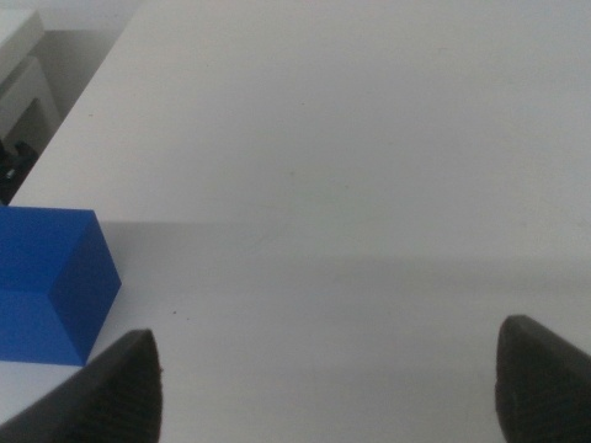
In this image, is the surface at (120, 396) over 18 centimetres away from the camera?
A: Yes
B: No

B

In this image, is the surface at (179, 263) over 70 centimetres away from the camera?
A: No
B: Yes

A

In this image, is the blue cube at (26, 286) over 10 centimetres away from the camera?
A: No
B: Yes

B

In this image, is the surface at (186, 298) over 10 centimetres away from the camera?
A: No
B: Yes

B

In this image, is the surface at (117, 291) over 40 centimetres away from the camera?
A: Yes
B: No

B

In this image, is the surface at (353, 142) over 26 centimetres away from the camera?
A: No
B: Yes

B

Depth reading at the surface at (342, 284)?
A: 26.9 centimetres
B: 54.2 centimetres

A

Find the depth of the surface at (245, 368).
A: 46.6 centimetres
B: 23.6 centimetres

B

